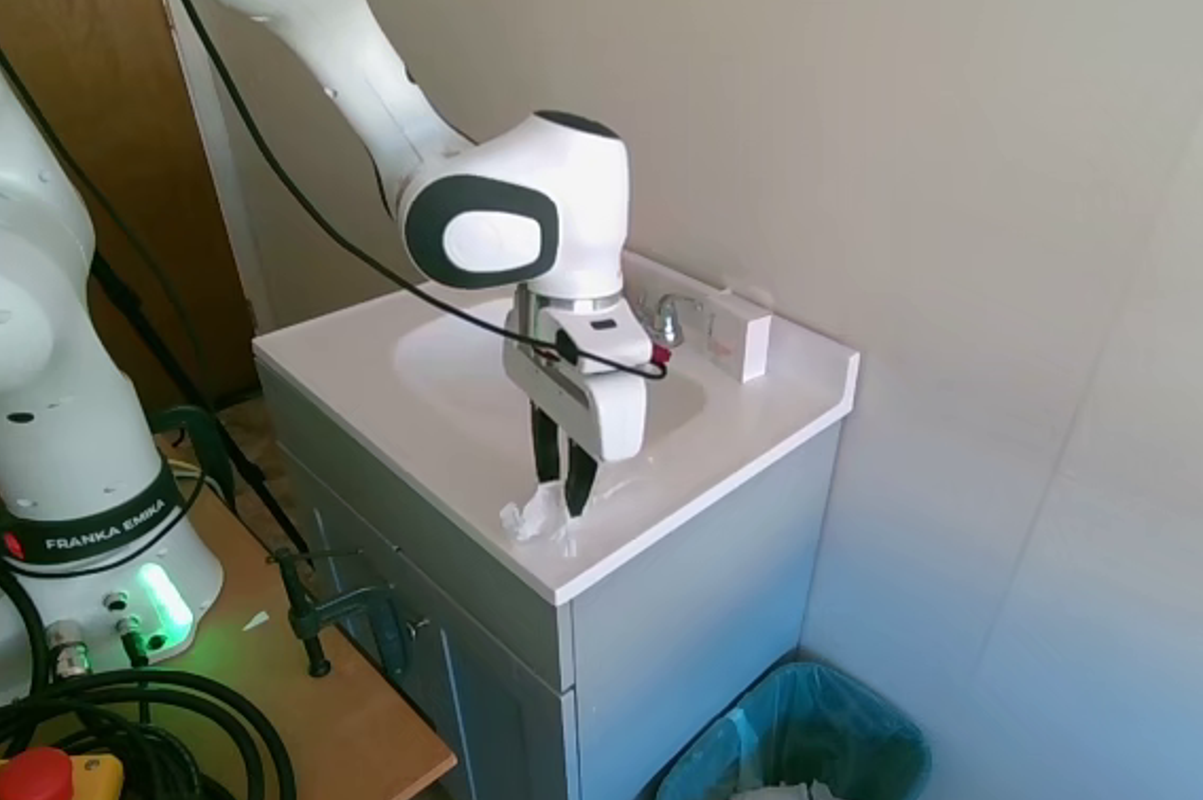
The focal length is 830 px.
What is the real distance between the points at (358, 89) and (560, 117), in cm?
15.6
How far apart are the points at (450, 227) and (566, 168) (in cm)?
9.7
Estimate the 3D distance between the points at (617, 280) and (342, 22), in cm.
26.6
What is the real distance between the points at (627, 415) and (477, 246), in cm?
17.3
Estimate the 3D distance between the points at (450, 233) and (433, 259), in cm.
2.4
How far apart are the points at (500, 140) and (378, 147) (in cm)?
11.9
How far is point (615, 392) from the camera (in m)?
0.648
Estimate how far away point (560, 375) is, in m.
0.708
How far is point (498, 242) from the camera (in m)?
0.593
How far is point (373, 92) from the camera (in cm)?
62.5
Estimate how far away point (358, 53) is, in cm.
60.5
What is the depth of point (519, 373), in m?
0.772
